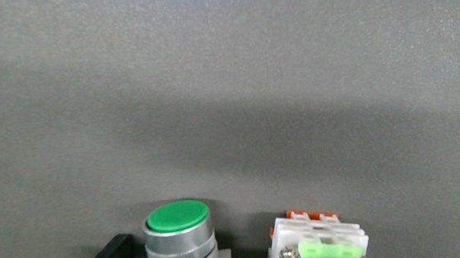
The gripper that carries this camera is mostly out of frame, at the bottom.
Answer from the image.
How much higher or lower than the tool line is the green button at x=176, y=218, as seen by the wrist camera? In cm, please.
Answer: Up 3 centimeters
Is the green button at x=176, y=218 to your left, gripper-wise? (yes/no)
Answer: Yes
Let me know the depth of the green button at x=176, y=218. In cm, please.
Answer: 12 centimeters
